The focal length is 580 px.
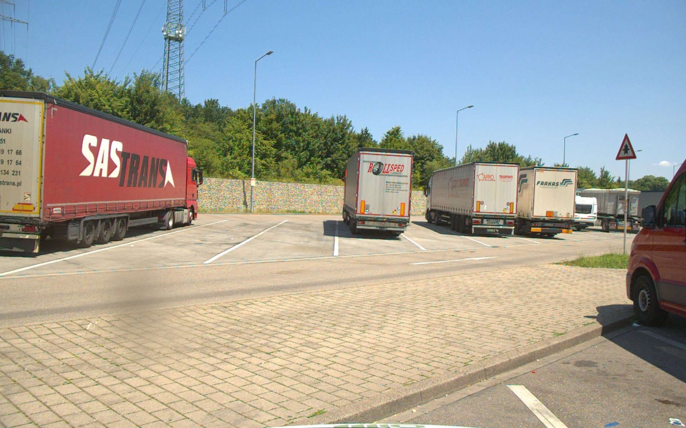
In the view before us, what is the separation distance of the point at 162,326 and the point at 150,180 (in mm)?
17475

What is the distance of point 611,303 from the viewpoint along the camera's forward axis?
9.15 metres

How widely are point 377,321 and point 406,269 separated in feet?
23.7

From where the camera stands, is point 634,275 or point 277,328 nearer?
point 277,328

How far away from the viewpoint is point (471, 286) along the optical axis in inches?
413

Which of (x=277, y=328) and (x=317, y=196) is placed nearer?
(x=277, y=328)

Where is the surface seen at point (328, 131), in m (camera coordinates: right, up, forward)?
(-2.12, 7.79, 59.66)

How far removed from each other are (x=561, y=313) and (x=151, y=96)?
41.4 m

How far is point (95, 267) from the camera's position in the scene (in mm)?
13860

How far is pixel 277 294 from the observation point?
9.83m

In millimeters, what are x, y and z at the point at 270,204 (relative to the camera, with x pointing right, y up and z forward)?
(-6765, 471, 50088)

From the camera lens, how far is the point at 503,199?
1265 inches

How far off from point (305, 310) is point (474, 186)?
25.6 metres

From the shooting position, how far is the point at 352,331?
668cm

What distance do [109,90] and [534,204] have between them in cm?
3088

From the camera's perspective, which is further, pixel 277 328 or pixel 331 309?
pixel 331 309

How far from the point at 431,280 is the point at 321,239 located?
46.3ft

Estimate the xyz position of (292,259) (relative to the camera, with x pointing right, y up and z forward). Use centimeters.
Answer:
(-170, -140, 1739)

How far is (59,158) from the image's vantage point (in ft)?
50.6

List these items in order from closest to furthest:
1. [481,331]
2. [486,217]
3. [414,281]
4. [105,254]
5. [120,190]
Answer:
[481,331]
[414,281]
[105,254]
[120,190]
[486,217]

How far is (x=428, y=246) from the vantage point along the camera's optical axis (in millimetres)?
23877

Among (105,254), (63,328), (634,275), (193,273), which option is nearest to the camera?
(63,328)

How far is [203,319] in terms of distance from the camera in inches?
280
